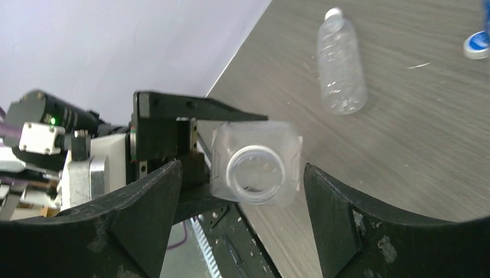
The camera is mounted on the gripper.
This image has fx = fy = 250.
<question>To bring the wider bottle located at [344, 91] horizontally closer to the cap located at [476, 51], is moving it rightward in the image the wrong way?</question>
<answer>no</answer>
<question>Does the wider bottle located at [344, 91] appear somewhere other than left of the photo's centre?</question>
<answer>yes</answer>
<question>If a hand at the photo's centre retreats from the cap located at [476, 51], does it go right or left?</question>
<answer>left</answer>
